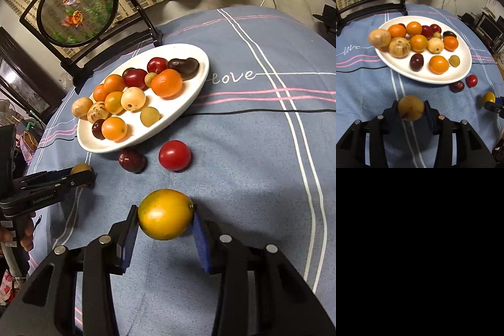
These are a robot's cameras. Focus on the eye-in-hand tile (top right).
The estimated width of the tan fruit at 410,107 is 3.8 centimeters.
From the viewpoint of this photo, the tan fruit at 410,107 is 10.1 centimeters away.
